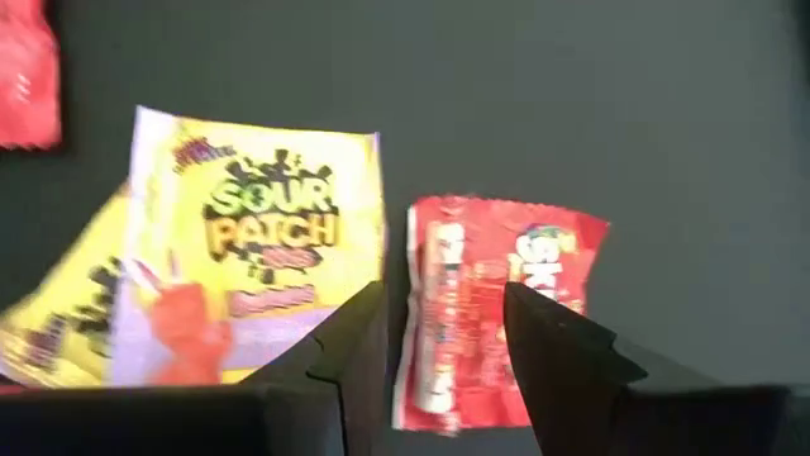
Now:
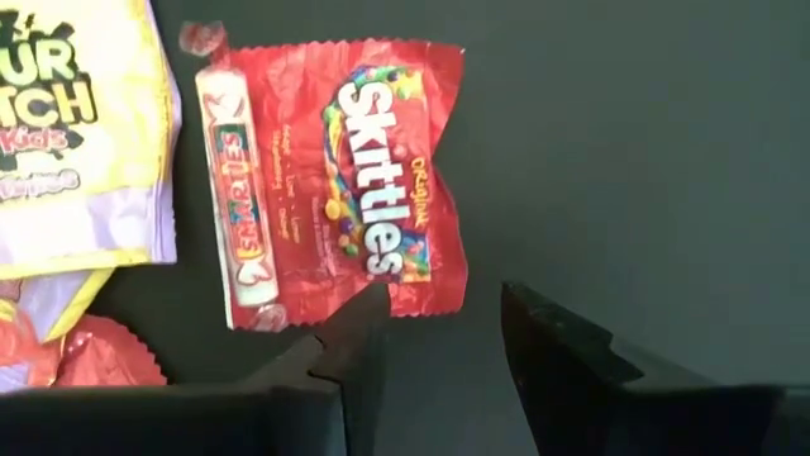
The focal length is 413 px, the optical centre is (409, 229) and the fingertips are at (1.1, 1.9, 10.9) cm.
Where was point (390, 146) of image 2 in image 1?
[556, 288]
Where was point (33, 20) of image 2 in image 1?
[300, 160]
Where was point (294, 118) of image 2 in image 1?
[484, 258]
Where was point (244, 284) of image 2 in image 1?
[437, 393]
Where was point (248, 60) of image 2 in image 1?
[463, 211]
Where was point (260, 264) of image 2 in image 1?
[451, 377]
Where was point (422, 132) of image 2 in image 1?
[578, 280]
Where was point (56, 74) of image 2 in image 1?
[314, 206]
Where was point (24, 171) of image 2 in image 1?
[279, 285]
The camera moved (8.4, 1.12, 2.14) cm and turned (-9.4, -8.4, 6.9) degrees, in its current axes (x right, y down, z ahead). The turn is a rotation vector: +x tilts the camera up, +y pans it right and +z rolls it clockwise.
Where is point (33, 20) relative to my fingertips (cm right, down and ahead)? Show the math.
In image 1: (300, 160)
Lens distortion: small
Corrected for the turn = (300, 160) rotated by (9.4, 8.4, -6.9) degrees = (348, 101)
Shift in x = 348 - 33 = 315 px
Pixels from centre = 348 - 409 = -61 px
Depth = (focal length · move right - pixels from centre · move ahead) / shift = (413 · 8.4 - (-61) · 2.14) / 315 = (3469.2 - (-130.54)) / 315 = 3599.74 / 315 = 11.4 cm
Right of the camera = (x - centre x) · depth / focal length = (33 - 409) · 11.4 / 413 = -10.4 cm
Down from the camera = (y - centre y) · depth / focal length = (20 - 229) · 11.4 / 413 = -5.8 cm
From the fingertips = (right, down, depth) - fingertips = (-10.4, -5.8, 11.4) - (1.1, 1.9, 10.9) = (-11.5, -7.7, 0.5) cm
Would the fingertips close on that exact spot? no
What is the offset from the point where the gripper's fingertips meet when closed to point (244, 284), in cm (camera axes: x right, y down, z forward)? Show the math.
In image 1: (437, 393)
Lens distortion: small
Corrected for the turn = (437, 393) rotated by (9.4, 8.4, -6.9) degrees = (511, 314)
Shift in x = 511 - 244 = 267 px
Pixels from centre = 511 - 409 = 102 px
Depth = (focal length · move right - pixels from centre · move ahead) / shift = (413 · 8.4 - 102 · 2.14) / 267 = (3469.2 - 218.28) / 267 = 3250.92 / 267 = 12.2 cm
Right of the camera = (x - centre x) · depth / focal length = (244 - 409) · 12.2 / 413 = -4.9 cm
Down from the camera = (y - centre y) · depth / focal length = (284 - 229) · 12.2 / 413 = 1.6 cm
From the fingertips = (right, down, depth) - fingertips = (-4.9, 1.6, 12.2) - (1.1, 1.9, 10.9) = (-6.0, -0.3, 1.3) cm
Would the fingertips close on that exact spot? no
